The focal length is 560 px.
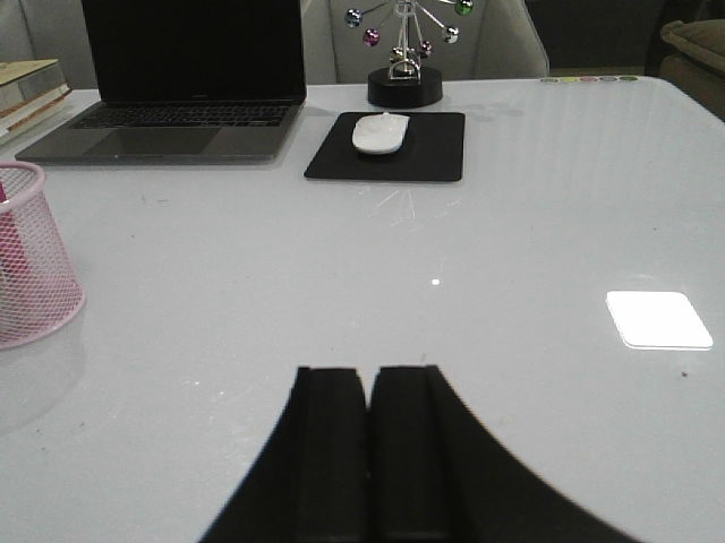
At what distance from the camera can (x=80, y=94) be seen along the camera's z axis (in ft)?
2.893

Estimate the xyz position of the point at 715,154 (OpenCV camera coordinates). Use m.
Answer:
(0.368, -0.108, 0.582)

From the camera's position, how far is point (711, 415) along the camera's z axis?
0.986 feet

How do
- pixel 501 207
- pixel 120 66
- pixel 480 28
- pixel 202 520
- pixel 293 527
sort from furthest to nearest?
pixel 480 28, pixel 120 66, pixel 501 207, pixel 202 520, pixel 293 527

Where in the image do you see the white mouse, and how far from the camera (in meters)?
(381, 134), 0.619 meters

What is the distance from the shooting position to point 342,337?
36.8 cm

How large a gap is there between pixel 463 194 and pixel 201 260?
250mm

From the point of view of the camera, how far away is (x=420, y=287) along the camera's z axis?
1.347 feet

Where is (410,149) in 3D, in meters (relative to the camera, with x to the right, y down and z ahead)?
(0.058, -0.123, 0.630)

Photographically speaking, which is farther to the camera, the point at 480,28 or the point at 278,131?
the point at 480,28

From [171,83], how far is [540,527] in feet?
2.722

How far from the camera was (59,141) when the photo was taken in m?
0.678

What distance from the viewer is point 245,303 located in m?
0.405

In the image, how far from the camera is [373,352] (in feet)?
1.164

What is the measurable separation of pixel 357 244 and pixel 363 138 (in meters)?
0.191

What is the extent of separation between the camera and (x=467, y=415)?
9.6 cm

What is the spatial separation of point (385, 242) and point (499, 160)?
0.677 ft

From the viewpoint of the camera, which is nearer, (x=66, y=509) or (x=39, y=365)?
(x=66, y=509)
